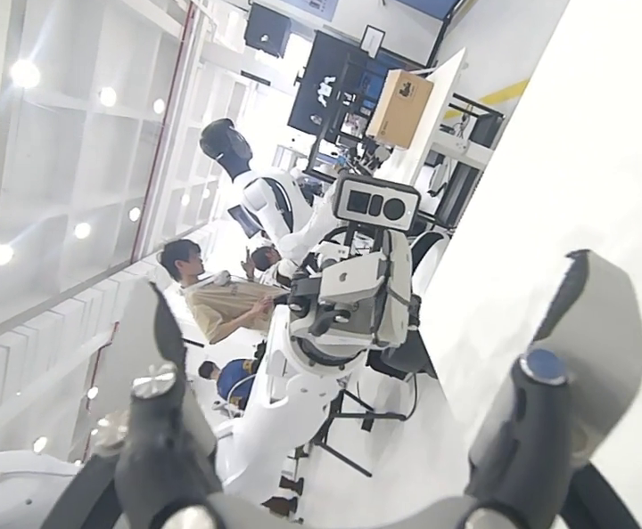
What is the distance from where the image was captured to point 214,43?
16.521 ft

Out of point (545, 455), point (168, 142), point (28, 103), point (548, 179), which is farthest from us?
point (168, 142)

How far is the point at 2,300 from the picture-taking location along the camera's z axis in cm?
436.3

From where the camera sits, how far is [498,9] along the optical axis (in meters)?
3.10

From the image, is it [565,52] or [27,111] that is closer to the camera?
[565,52]

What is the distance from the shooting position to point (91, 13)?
399.8cm

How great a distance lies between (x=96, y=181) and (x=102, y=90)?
99.2 centimetres

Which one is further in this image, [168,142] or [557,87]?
[168,142]

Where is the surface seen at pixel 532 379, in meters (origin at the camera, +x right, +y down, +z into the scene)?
(0.042, 0.023, 0.073)

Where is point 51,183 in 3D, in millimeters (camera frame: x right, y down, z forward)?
(-2623, -808, 4353)

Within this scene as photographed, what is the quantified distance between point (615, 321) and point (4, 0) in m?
4.12

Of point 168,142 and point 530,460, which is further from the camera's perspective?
point 168,142

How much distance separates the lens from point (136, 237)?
225.00 inches

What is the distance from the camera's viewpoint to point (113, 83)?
451.9cm

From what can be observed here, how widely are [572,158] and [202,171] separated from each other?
577.3 centimetres

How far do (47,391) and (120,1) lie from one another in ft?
14.05

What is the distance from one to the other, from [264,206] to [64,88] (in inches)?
146.11

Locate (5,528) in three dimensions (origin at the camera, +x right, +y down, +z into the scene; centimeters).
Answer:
(-32.0, 27.4, 46.3)

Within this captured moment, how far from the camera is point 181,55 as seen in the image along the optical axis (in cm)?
502.2

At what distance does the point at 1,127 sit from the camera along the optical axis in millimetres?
3382

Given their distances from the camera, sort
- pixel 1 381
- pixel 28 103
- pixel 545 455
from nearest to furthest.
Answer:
pixel 545 455 < pixel 28 103 < pixel 1 381

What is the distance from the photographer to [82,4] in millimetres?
3881

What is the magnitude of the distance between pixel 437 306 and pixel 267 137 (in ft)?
16.45
